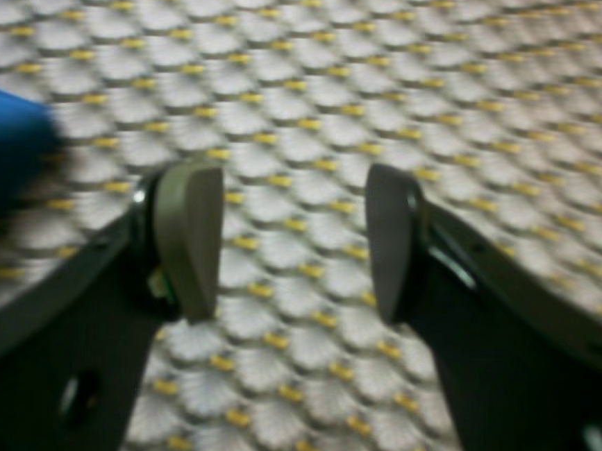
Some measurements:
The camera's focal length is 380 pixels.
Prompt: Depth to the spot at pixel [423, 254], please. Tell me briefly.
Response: The camera is separated from the spot at pixel [423, 254] by 0.085 m.

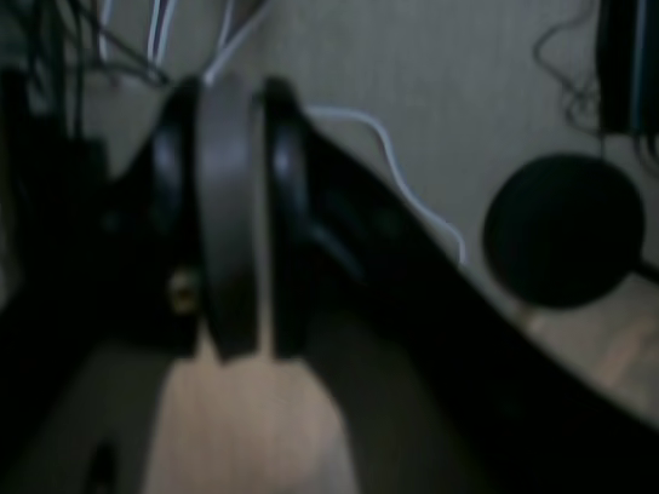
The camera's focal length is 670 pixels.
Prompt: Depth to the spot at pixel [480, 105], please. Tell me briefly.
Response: The camera is separated from the spot at pixel [480, 105] by 0.596 m.

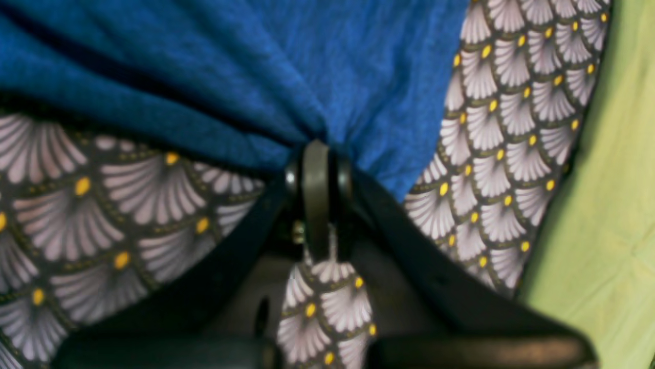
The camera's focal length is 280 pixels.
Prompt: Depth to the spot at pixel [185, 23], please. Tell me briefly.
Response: The camera is separated from the spot at pixel [185, 23] by 0.092 m.

